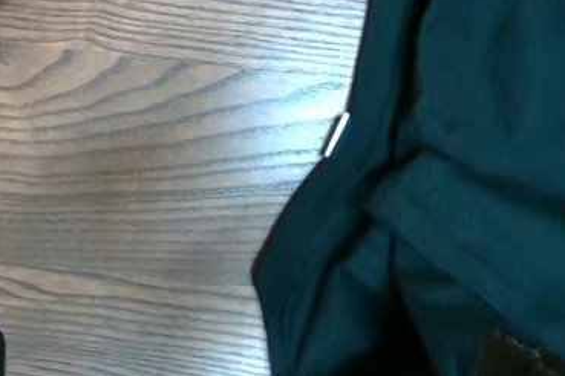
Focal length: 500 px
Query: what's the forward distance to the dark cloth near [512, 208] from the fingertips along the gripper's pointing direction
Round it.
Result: The fingertips would draw even with the dark cloth near [512, 208] after a forward move of 0.17 meters.
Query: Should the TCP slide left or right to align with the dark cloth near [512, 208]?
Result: To grasp the dark cloth near [512, 208], the jaws have to slide right.
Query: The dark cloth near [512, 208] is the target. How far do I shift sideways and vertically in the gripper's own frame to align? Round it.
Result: Aligning the claw with the dark cloth near [512, 208] in gripper coordinates takes 0.15 meters to the right and 0.07 meters down.
